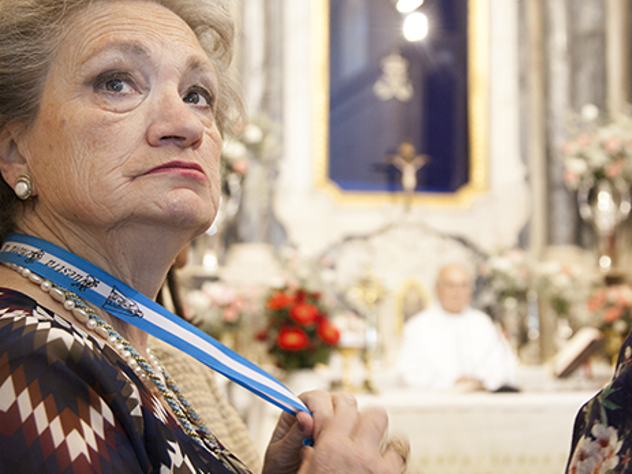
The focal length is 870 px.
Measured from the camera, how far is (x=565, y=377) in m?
5.02

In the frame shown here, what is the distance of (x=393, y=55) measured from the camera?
7.07m

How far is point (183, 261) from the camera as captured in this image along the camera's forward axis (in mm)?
2306

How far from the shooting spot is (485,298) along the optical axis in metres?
6.85

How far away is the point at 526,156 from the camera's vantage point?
6.99 m

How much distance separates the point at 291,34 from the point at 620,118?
262cm

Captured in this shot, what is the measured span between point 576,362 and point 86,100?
13.7ft

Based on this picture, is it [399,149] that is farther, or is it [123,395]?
[399,149]

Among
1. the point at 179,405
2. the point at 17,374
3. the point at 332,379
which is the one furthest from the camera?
the point at 332,379

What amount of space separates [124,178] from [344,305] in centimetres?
539

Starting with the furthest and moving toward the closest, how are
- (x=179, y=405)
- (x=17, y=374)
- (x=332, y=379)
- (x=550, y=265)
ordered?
(x=550, y=265)
(x=332, y=379)
(x=179, y=405)
(x=17, y=374)

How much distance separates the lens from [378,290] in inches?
220

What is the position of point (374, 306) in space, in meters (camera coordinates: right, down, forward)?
(0.40, 0.47, 5.97)

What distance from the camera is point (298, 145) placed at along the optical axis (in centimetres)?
680

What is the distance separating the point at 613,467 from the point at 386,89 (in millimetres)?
6095

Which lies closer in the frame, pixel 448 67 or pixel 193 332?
pixel 193 332

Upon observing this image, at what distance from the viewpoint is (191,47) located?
4.92ft

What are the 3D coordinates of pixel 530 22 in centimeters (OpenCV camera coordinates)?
(175, -175, 709)

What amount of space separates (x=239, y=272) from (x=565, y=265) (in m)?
2.44

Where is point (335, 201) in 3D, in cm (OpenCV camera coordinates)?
(15, -28, 681)

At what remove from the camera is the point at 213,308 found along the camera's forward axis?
5.43 metres

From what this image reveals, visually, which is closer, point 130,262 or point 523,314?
point 130,262

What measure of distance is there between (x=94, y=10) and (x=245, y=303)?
13.8 feet
